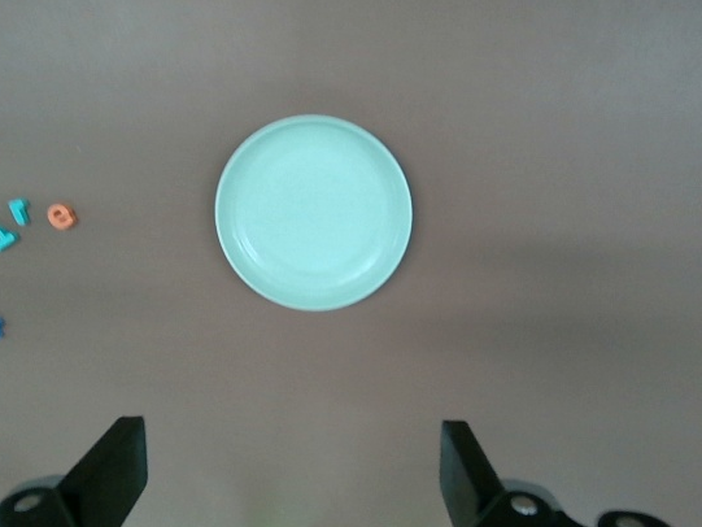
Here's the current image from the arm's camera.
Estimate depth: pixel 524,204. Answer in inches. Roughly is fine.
21 inches from the camera.
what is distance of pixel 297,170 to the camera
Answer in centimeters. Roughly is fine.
51 centimeters from the camera.
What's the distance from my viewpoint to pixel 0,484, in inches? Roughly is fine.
Its depth is about 25 inches.
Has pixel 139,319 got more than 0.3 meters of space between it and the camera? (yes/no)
yes
